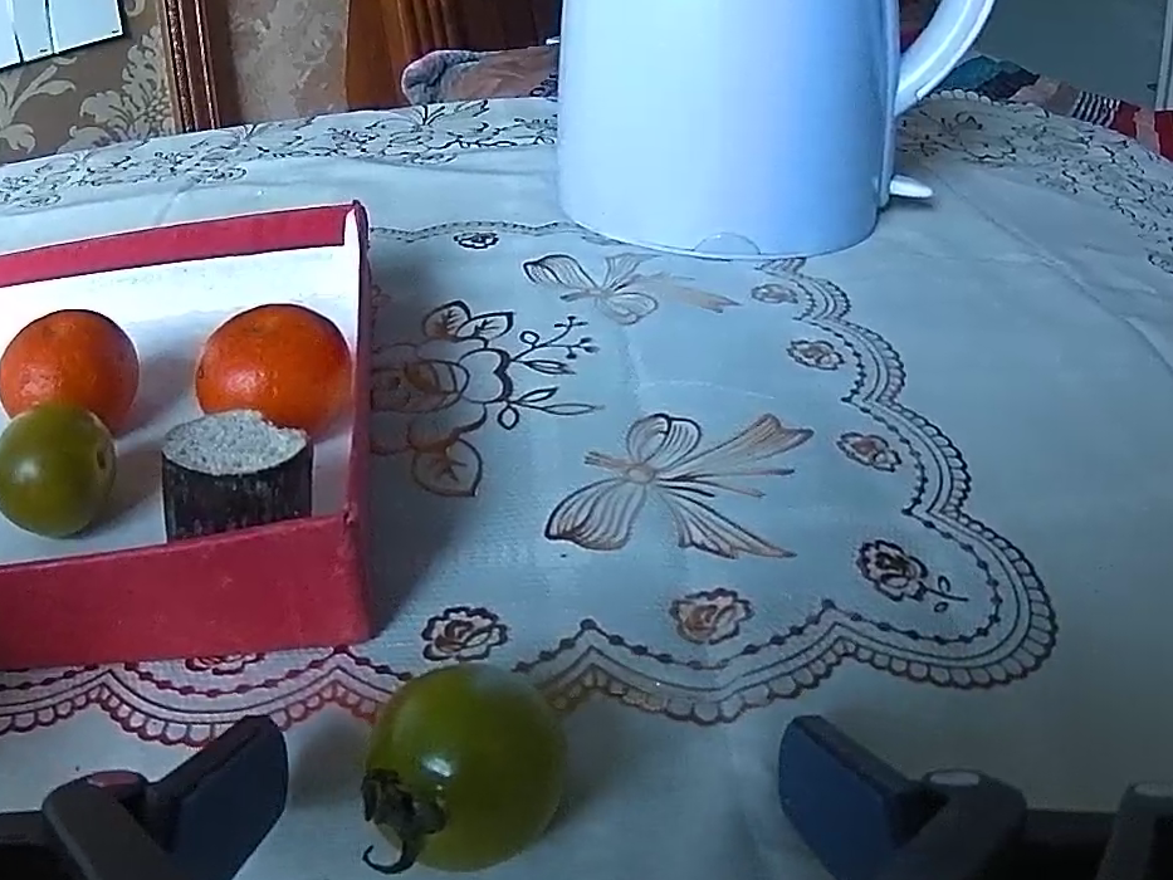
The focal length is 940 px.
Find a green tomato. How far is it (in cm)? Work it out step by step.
Location: (465, 758)
Endpoints: (459, 666), (467, 869)
Size in pixels = sqrt((467 - 459)**2 + (869 - 666)**2) = 203 px
Physical size ~ 3.2 cm
Distance = focal length * physical size / size in pixels = 940 * 3.2 / 203 = 14.8 cm
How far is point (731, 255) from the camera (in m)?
0.364
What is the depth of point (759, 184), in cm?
35.4
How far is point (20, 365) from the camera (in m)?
0.238
